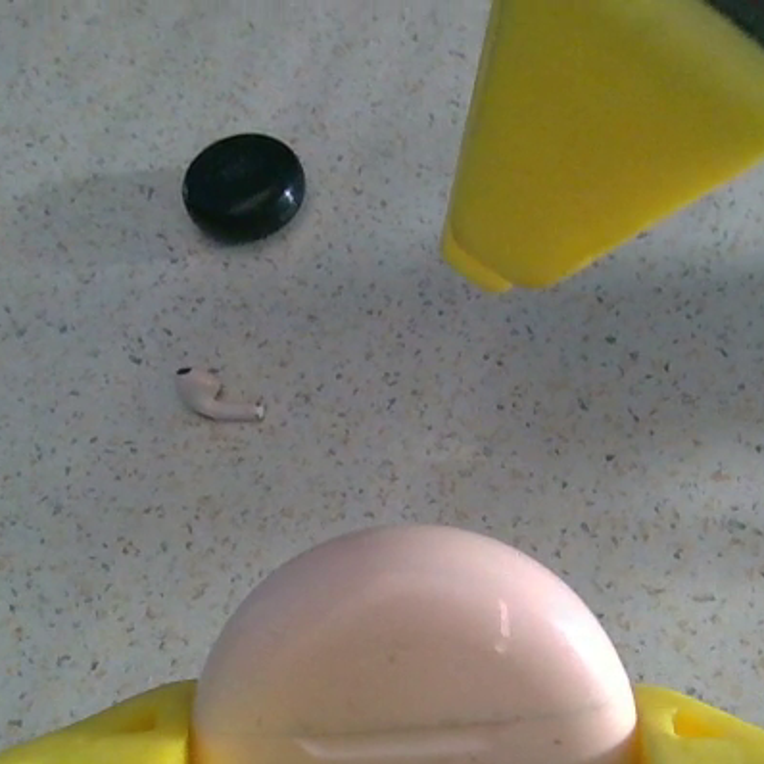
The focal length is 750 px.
Q: Would cropping away the right half of this picture keep the black round disc in view?
A: yes
Q: After turning this image 90 degrees to the right, is the black round disc in the bottom or top half?
A: top
Q: Does the pale whitish earbud at <198, 388> appear somewhere other than left of the photo's centre?
A: no
